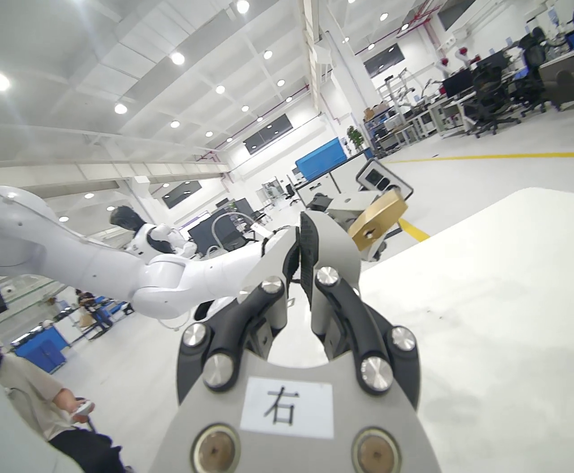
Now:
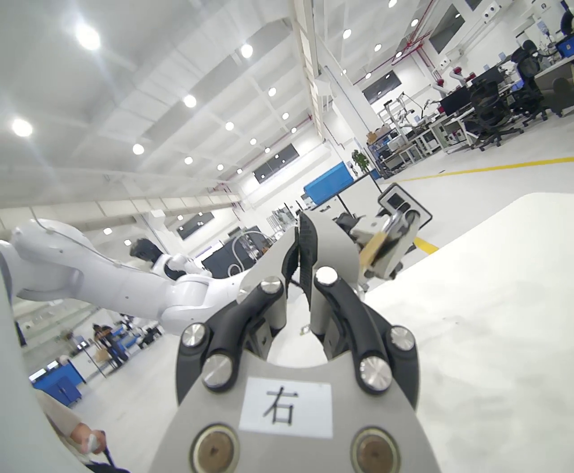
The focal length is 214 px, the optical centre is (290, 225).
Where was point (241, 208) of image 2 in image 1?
[229, 179]
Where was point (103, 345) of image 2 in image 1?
[87, 310]
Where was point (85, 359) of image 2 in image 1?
[69, 323]
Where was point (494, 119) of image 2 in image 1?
[493, 106]
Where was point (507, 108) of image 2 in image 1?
[508, 96]
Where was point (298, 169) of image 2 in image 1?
[291, 142]
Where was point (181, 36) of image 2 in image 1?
out of view
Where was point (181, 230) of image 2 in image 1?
[167, 198]
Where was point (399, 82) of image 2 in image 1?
[402, 57]
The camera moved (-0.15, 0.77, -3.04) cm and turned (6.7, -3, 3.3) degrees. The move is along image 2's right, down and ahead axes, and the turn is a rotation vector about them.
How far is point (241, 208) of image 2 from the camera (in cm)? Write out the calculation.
In image 1: (229, 179)
Lens distortion: small
Without the rotation = (229, 179) rotated by (-6.7, 3, -3.3) degrees = (240, 208)
Parallax in x = 240 - 241 = -1 px, too small to triangulate
Depth ≈ 714.8 cm
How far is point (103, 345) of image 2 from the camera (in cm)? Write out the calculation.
In image 1: (87, 310)
Lens distortion: too large to triangulate
Depth ≈ 494.5 cm
